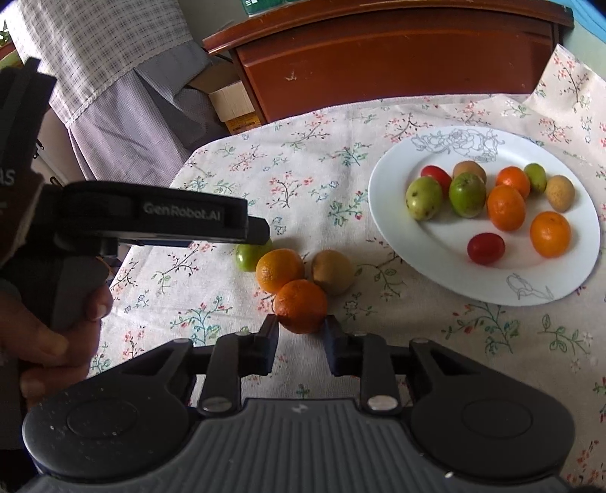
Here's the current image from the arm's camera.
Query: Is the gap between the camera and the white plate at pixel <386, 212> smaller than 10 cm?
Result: no
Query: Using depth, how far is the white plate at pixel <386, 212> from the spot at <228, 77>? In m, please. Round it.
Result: 0.60 m
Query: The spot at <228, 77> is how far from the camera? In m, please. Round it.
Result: 0.57 m
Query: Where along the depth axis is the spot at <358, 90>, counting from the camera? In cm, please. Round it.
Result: 31 cm
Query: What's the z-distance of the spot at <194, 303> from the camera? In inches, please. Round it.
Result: 9 in
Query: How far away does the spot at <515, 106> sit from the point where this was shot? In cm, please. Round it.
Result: 23 cm
